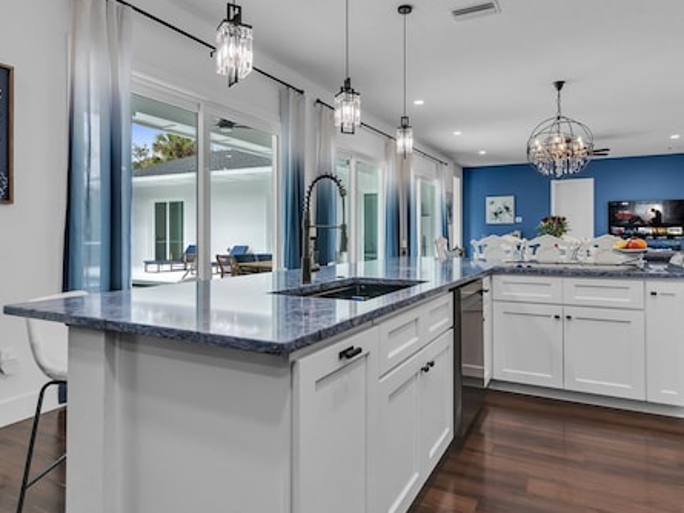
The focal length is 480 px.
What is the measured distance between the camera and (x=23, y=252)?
9.21ft

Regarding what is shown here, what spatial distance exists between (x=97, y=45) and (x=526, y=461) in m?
3.38

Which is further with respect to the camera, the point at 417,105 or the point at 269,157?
the point at 417,105

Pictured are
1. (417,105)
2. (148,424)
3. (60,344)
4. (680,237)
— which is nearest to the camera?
(148,424)

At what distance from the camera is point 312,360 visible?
1239 millimetres

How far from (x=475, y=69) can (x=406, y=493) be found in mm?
4298

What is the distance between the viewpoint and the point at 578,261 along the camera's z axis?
11.2 ft

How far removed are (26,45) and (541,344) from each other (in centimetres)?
359

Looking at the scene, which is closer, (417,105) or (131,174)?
(131,174)

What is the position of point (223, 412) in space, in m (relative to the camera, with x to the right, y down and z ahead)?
(-0.31, 0.41, 1.30)

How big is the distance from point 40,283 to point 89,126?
3.18 feet

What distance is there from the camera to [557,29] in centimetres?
387

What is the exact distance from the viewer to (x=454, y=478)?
2.17 meters

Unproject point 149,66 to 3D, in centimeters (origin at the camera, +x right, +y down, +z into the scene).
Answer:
(-136, -135, 345)

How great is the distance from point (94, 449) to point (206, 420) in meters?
0.40

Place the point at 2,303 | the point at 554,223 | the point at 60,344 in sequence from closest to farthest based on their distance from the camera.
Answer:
the point at 60,344, the point at 2,303, the point at 554,223

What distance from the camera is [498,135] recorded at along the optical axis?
8.07 metres

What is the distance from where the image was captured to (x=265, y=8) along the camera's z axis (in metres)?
3.66

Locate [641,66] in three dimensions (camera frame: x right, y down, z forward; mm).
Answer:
(3043, -1928, 4696)

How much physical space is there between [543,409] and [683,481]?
95 centimetres

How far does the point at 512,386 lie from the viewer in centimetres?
333

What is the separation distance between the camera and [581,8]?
3.50m

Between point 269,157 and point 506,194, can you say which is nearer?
point 269,157
